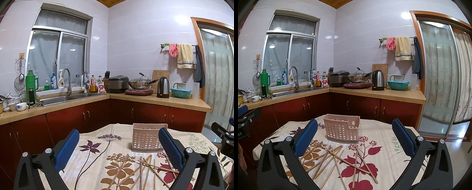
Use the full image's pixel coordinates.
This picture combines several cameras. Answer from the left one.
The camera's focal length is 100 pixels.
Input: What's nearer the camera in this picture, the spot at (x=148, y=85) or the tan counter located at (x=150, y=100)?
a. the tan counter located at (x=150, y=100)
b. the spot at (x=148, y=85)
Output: a.
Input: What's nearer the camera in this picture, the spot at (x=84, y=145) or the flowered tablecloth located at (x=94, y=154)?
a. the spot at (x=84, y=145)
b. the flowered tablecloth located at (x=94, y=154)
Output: b.
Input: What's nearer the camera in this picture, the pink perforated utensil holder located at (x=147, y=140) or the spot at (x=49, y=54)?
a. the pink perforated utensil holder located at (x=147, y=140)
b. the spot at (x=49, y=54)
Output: a.
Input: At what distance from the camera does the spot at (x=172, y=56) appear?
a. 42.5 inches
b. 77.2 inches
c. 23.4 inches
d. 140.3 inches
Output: a.
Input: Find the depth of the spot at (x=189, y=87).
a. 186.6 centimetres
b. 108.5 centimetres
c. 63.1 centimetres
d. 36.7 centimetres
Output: b.
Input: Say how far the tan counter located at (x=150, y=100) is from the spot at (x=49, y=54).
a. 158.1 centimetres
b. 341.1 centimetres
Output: a.
